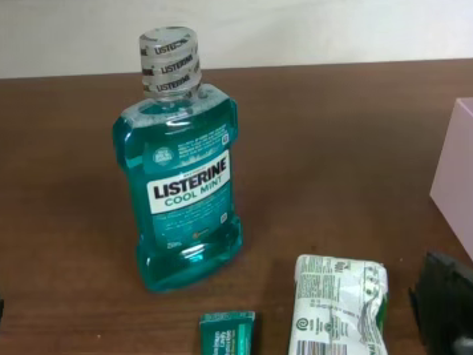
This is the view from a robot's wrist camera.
Prompt: Are the gripper and the mouthwash bottle aligned to within 0.02 meters? (Y/N)
Response: N

Prompt: How far must the jaws travel forward to reach the level of the mouthwash bottle? No need to be exact. Answer in a sentence.
Response: The forward offset of the mouthwash bottle from the gripper's fingertips along the tool axis is 0.14 meters.

